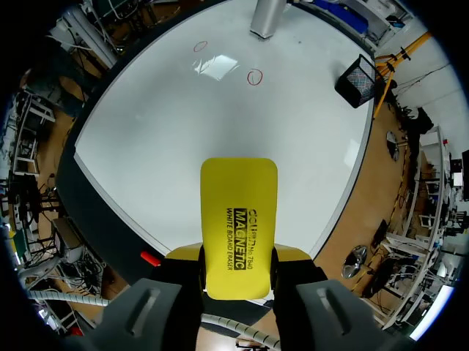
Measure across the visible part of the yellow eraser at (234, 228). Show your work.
Real span ≈ 4.5 cm
Edge pixels: (202, 228), (274, 228)
Span in pixels = 274 - 202 = 72 px
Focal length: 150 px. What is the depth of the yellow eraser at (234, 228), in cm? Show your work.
Depth = focal length · real span / span in pixels = 150 · 4.5 / 72 = 9.4 cm
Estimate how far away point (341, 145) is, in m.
0.248
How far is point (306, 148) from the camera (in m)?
0.243
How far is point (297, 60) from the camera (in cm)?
25.3
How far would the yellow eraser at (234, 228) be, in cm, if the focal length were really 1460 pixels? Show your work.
Depth = focal length · real span / span in pixels = 1460 · 4.5 / 72 = 91.2 cm
